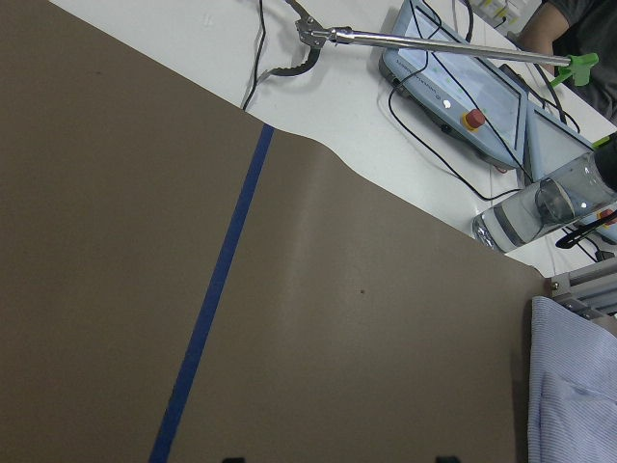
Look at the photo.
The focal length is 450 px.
1. From where this photo was taken, how far away is the surface at [538, 58]?
85.5 cm
2. From where this photo was taken, how far away is the surface at [372, 365]?
35.4 cm
3. From where this photo was taken, how far away is the surface at [508, 135]?
76.8 cm
4. From where this photo was taken, how far away is the surface at [186, 122]?
35.4 cm
5. From where this photo was taken, how far away is the surface at [210, 30]?
55.7 cm
6. From where this photo was taken, how far away is the surface at [442, 314]?
41.6 cm
7. what is distance between the surface at [294, 249] and the surface at [186, 122]
13.1 cm
